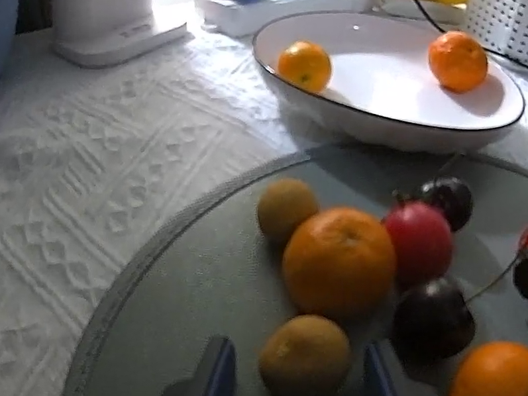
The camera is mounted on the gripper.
Question: Sweeping sideways from the photo's centre, which direction gets you to the red fruit located at (419, 242) before you hit the edge, right or left?
Answer: right

Question: After turning the image a quarter turn clockwise, would the small brownish fruit located at (305, 357) sit below or above the red fruit located at (419, 242)?
Answer: above

